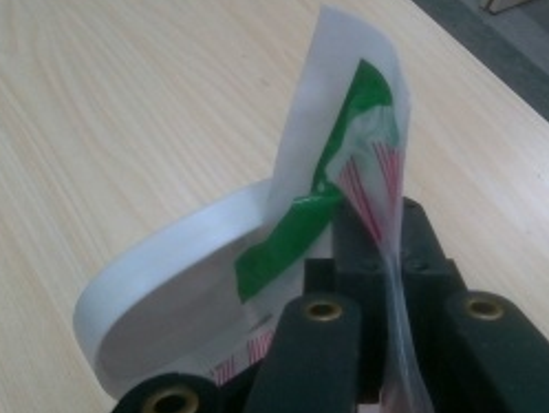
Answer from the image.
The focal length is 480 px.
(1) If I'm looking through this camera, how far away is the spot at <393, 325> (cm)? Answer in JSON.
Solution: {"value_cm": 7.6}
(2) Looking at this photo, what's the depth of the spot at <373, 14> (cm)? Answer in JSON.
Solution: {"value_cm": 44.9}
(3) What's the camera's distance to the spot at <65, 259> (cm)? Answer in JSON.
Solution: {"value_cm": 29.3}
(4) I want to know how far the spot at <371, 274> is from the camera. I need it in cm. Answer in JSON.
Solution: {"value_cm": 7.9}
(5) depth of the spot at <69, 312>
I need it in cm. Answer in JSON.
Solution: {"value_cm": 27.8}
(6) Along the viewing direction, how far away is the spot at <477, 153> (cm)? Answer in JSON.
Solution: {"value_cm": 37.2}
